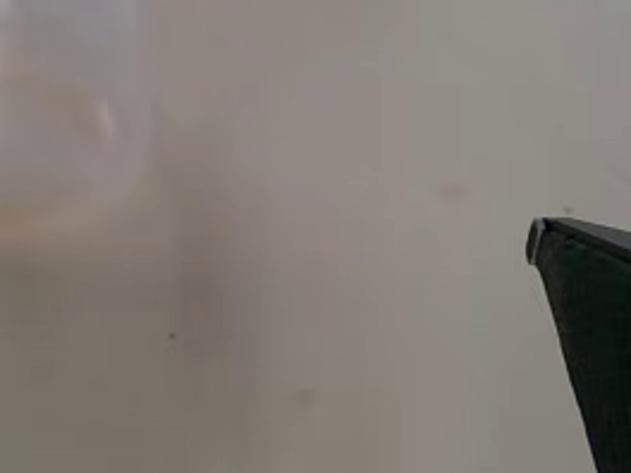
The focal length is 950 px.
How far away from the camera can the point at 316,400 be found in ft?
0.763

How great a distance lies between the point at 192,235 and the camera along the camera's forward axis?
0.861 feet

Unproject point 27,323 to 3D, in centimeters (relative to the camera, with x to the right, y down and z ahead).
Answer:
(-6.9, 2.1, 22.1)

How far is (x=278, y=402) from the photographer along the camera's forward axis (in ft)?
0.750

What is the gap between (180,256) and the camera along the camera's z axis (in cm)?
25.5

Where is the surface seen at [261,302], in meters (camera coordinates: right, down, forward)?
(-0.015, 0.017, 0.252)

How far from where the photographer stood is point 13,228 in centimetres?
24.3

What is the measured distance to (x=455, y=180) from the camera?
0.324 meters

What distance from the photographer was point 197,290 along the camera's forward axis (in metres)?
0.248

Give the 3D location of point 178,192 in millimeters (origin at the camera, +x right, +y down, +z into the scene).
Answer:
(-40, -13, 274)

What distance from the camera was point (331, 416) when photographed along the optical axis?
0.230 m

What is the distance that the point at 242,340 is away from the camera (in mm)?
240
